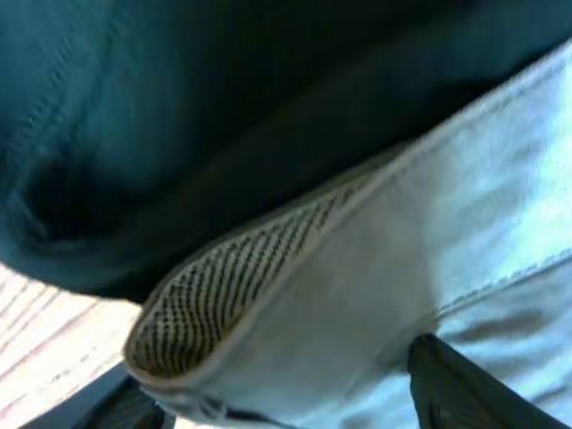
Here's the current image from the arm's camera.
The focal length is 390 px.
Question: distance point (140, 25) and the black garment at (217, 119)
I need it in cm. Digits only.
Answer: 2

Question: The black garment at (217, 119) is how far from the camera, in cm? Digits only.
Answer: 7

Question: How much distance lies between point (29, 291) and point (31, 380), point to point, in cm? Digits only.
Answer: 4

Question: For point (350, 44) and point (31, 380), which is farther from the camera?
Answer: point (31, 380)

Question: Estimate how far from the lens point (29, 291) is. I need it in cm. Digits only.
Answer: 12

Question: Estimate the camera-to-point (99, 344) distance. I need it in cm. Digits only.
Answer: 13

